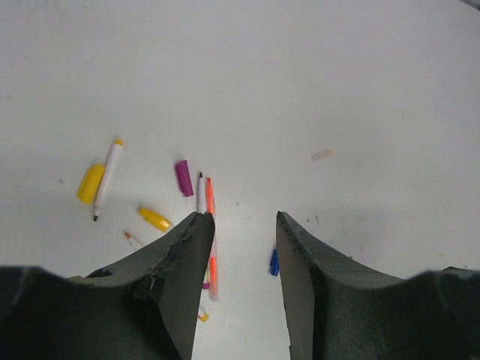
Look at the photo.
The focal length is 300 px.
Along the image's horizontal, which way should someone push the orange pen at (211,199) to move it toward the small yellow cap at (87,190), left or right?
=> left
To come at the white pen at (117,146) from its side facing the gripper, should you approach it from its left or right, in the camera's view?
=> right
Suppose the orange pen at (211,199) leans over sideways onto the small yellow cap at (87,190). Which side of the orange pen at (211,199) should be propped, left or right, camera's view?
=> left
